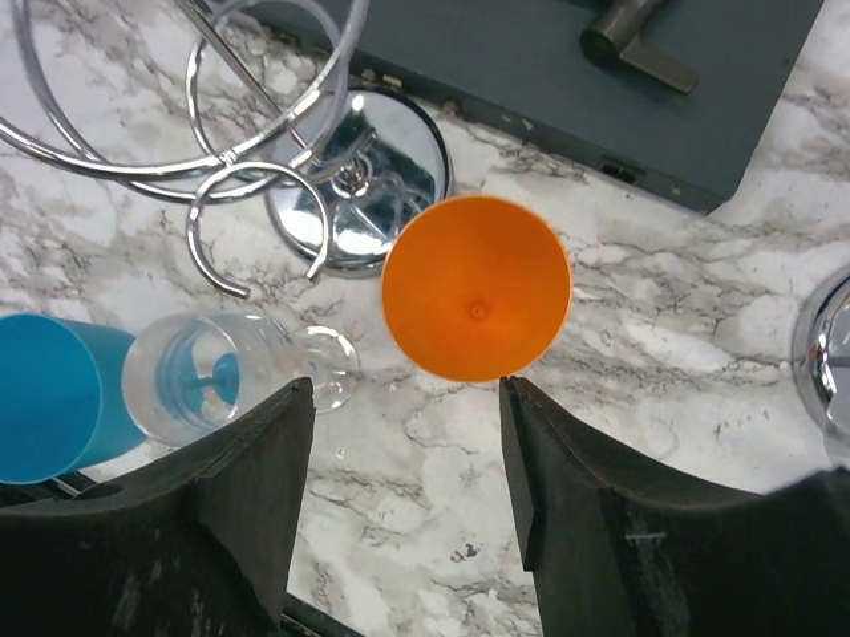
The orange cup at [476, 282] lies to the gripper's right.
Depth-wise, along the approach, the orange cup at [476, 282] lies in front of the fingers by 6 inches.
